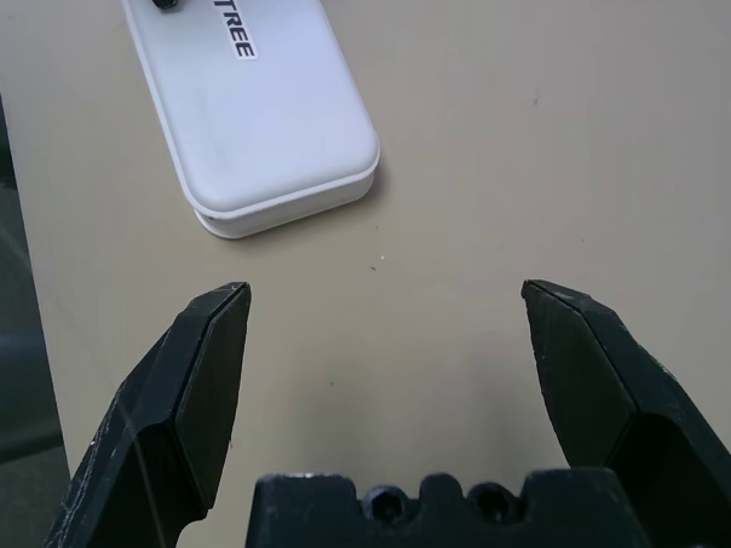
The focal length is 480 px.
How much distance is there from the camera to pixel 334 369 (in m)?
0.207

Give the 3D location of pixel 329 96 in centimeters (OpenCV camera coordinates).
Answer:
(-1.7, -8.3, 22.1)

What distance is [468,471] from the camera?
204 millimetres

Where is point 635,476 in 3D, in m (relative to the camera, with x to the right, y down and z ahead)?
(0.046, 0.034, 0.082)

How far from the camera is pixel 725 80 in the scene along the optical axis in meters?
0.267

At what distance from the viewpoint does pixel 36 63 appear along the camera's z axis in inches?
8.86

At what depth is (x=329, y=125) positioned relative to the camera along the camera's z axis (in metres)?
0.215

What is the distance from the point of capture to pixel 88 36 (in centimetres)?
23.2

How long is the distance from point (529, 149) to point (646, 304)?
9.4cm

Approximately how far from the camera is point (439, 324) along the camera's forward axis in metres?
0.218

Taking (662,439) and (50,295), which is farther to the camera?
(50,295)

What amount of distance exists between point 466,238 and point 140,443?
182mm

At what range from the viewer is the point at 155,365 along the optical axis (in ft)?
0.279

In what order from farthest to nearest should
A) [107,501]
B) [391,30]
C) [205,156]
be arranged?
[391,30]
[205,156]
[107,501]

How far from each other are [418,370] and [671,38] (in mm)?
237

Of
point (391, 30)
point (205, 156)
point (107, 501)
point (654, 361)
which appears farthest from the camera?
point (391, 30)

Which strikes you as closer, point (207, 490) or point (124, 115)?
point (207, 490)

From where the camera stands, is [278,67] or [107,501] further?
[278,67]

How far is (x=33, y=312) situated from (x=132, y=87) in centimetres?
80.5

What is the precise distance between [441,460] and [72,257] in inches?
7.24

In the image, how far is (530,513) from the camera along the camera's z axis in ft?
0.192

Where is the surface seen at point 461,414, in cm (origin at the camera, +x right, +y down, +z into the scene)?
(4.2, 6.1, 20.9)

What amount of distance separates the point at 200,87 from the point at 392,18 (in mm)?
111
